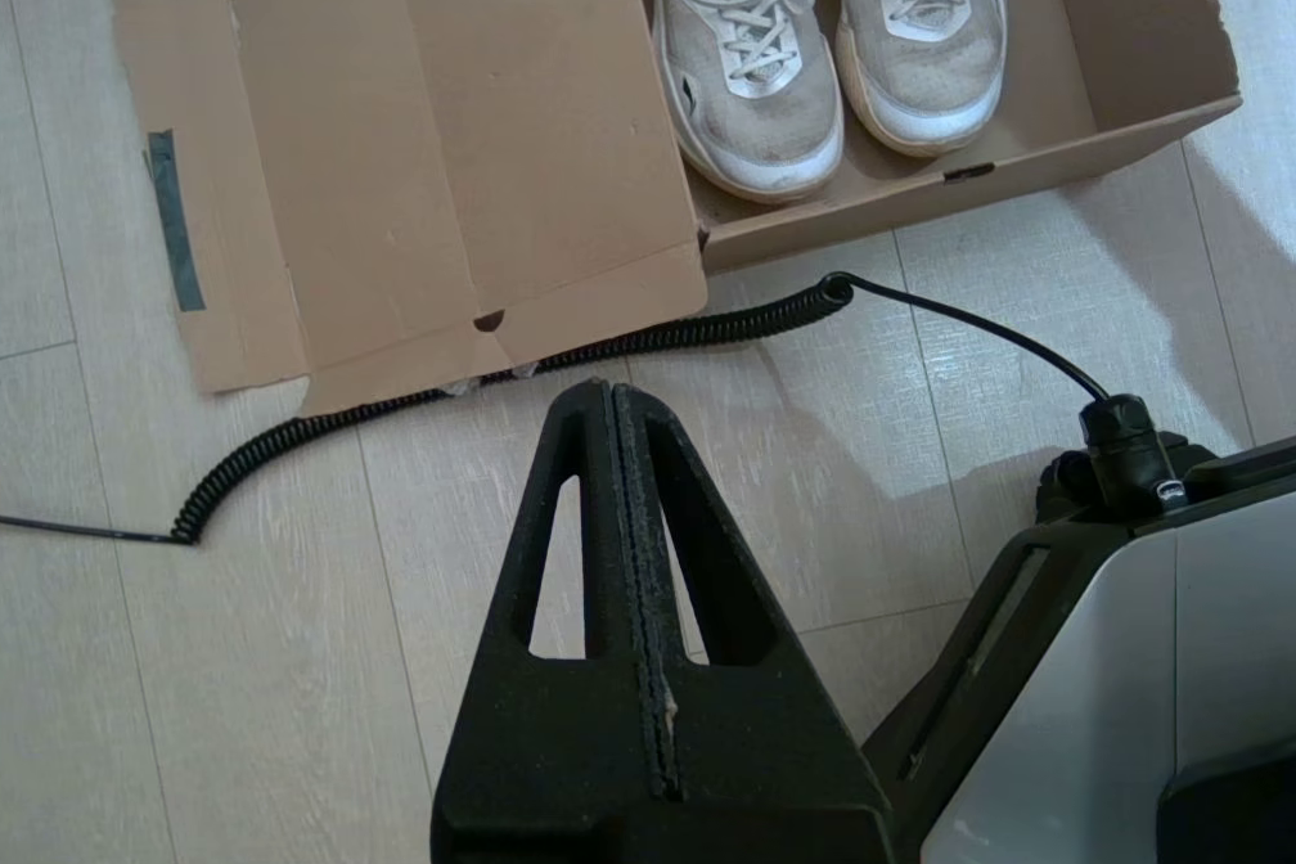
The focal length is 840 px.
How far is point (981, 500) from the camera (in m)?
0.606
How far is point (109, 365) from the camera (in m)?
0.676
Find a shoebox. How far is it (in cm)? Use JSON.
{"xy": [441, 217], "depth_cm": 60.0}
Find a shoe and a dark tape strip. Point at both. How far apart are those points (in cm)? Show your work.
Shoe: at (922, 18), depth ≈ 54.3 cm
Dark tape strip: at (161, 147), depth ≈ 67.0 cm
Difference across the image ≈ 55.5 cm
Depth difference = 67.0 − 54.3 = 12.7 cm
Total distance = √(difference across the image² + depth difference²) = √(55.5² + 12.7²) = 56.9 cm
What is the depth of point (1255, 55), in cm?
59.0
